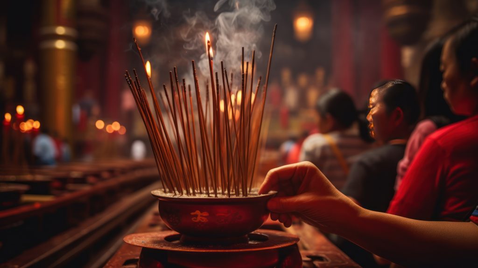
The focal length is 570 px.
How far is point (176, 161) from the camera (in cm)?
92.0
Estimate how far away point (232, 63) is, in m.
1.29
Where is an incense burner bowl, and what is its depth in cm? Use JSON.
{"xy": [213, 215], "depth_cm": 82.1}
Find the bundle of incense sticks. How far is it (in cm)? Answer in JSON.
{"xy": [204, 133], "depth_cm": 90.4}
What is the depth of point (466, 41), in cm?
85.6
